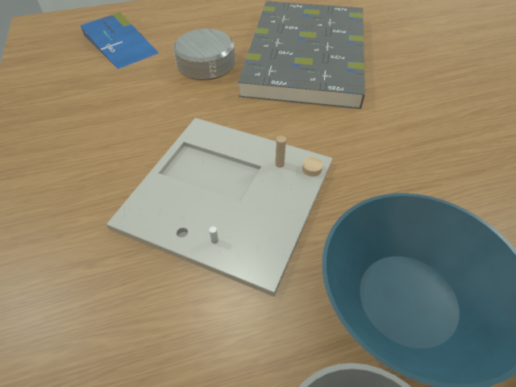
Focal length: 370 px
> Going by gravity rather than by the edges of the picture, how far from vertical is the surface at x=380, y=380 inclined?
roughly 10°
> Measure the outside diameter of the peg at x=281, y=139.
roughly 1.0 centimetres
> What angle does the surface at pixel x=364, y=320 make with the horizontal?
roughly 50°
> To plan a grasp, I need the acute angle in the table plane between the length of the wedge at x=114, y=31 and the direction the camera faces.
roughly 38°
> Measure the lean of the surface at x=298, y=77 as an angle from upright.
roughly 90°
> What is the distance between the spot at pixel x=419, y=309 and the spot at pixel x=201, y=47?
roughly 41.5 centimetres
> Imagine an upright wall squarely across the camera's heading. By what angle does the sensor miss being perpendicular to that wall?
roughly 39°
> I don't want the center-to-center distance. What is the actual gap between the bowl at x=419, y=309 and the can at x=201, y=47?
roughly 29.3 centimetres
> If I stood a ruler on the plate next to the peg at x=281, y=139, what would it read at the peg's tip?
roughly 3.7 centimetres
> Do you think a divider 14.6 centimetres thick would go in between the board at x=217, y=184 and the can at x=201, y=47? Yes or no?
no
